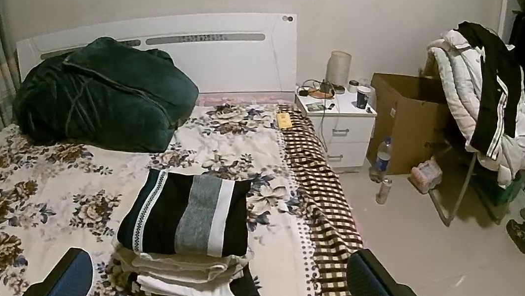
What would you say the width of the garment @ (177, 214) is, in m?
0.269 metres.
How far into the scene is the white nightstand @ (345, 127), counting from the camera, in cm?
169.0 centimetres.
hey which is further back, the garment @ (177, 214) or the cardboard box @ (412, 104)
The cardboard box.
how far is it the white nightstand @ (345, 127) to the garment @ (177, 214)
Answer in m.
1.365 metres.
